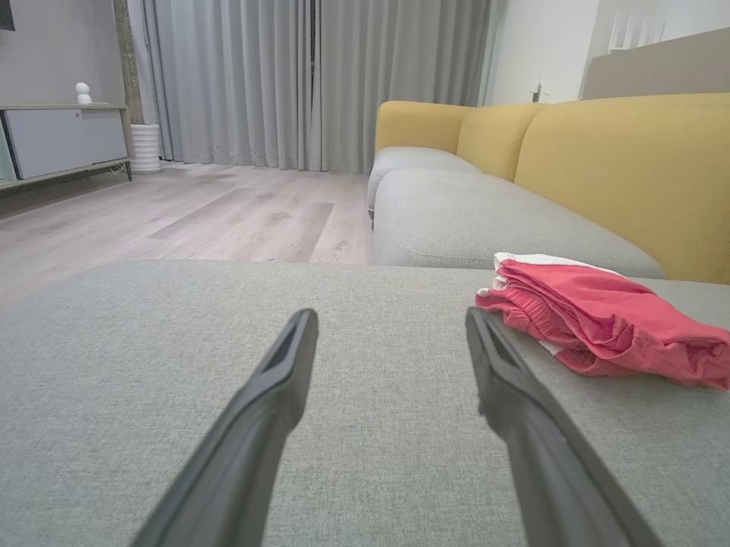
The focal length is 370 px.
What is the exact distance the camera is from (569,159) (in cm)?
119.6

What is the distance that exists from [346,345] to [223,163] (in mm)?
3913

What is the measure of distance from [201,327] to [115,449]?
0.13m

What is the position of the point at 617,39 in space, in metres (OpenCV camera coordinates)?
(1.146, -1.070, 1.611)

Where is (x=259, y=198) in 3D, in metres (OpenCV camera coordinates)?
(-0.682, -0.487, 2.496)

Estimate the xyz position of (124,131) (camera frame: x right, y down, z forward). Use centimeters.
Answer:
(-165.2, -97.6, 265.7)

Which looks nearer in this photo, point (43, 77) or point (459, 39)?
point (43, 77)

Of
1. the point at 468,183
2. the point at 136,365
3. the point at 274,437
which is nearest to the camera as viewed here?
the point at 274,437

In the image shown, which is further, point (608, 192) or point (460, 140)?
point (460, 140)

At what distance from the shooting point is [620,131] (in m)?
0.95

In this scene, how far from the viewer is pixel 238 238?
1.72 meters

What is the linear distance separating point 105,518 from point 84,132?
108.23 inches

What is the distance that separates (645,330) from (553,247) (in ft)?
1.65

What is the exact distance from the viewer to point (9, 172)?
179.0cm

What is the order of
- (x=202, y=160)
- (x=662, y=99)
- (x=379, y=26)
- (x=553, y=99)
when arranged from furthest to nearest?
(x=202, y=160) > (x=379, y=26) > (x=553, y=99) > (x=662, y=99)

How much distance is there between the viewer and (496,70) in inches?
118.53

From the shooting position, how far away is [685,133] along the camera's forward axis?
2.389ft

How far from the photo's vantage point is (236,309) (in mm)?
354

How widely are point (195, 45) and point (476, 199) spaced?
11.583 ft

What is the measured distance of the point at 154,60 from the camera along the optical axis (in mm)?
3442

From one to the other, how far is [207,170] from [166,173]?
0.37m

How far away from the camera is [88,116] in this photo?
7.487 ft
